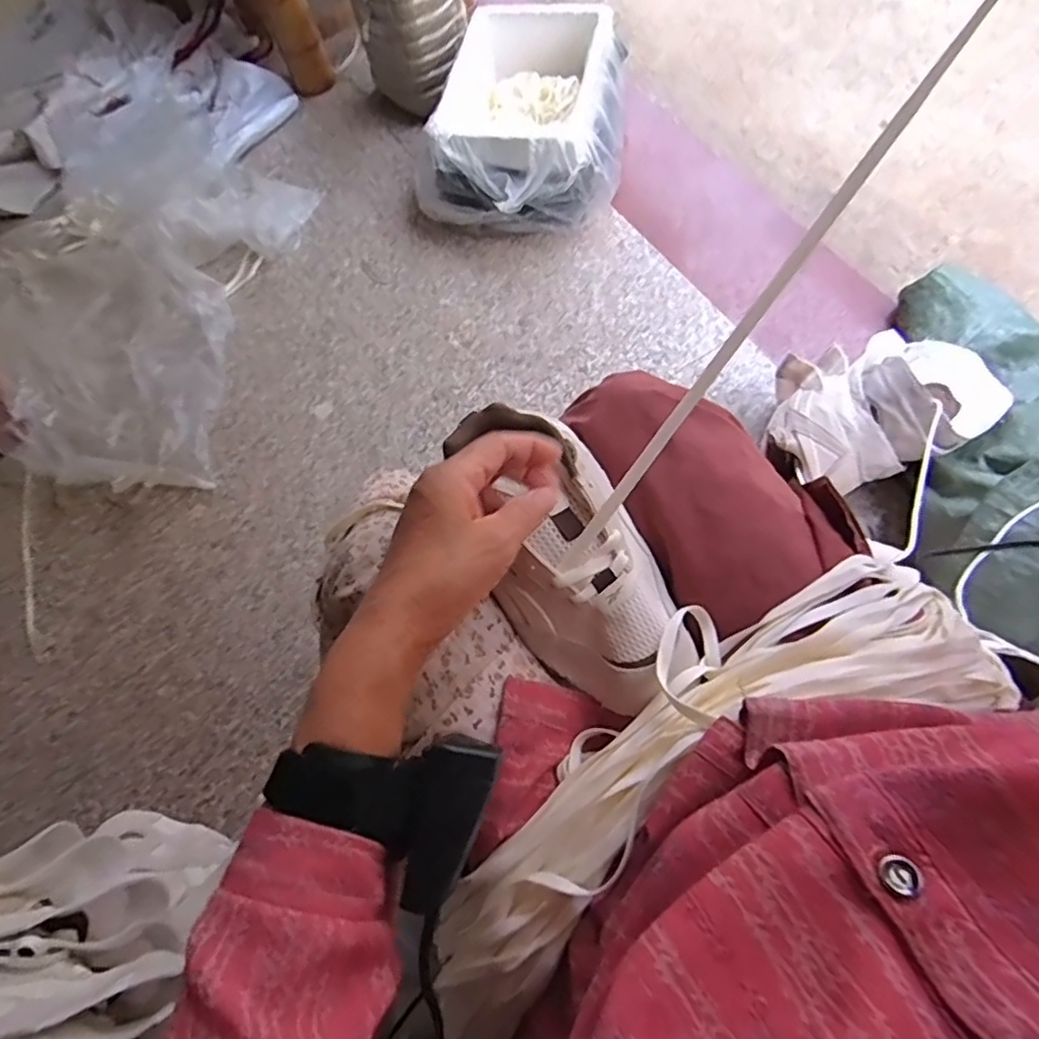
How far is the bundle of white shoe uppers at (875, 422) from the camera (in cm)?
82.1
